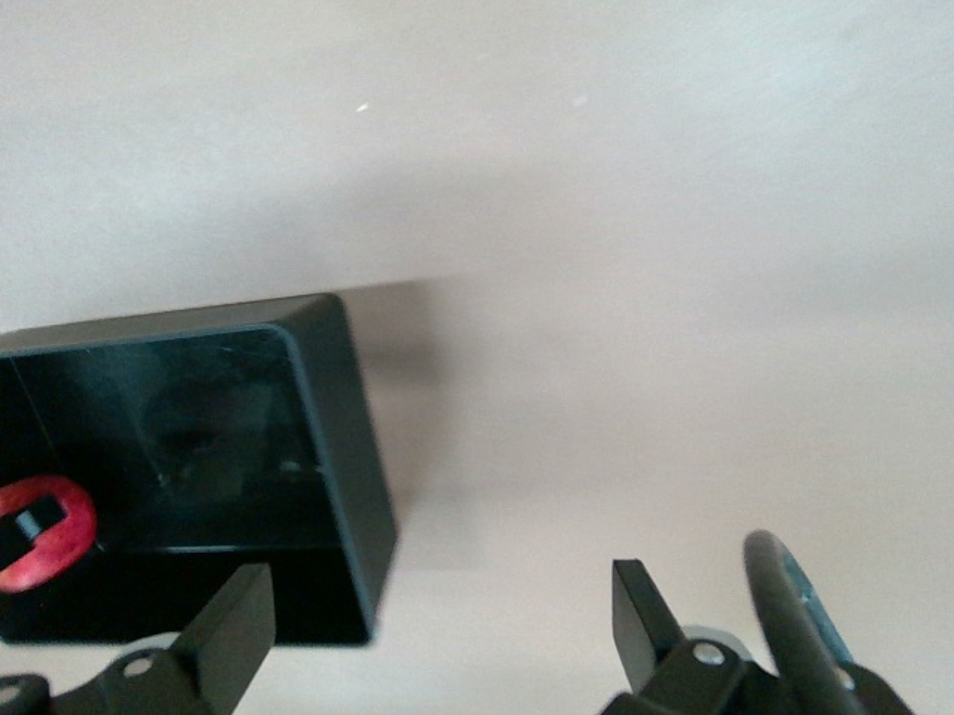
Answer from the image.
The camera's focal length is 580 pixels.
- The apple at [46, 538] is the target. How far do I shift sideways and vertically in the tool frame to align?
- The in-plane displacement from the gripper axis to the apple at [46, 538] amounts to 31 centimeters left and 10 centimeters down.
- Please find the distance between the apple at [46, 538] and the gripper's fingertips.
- The fingertips are 41 centimeters from the apple at [46, 538].
